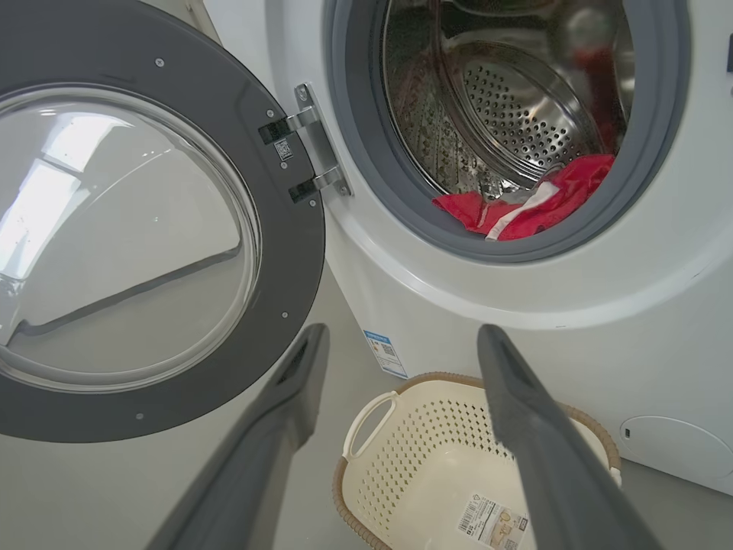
So is the basket at 422,458 further from the camera than 83 cm, would you say?
=> no
Out of the door hinge at 315,137 and the point at 108,49, which one is the farther away? Tell me briefly.
=> Farther: the door hinge at 315,137
in the picture how much farther away the point at 476,20 is than the point at 501,493
Tell me briefly.
=> That's about 7.9 cm.
depth of the point at 675,239
Tell me briefly.
=> It's about 26.0 cm away.
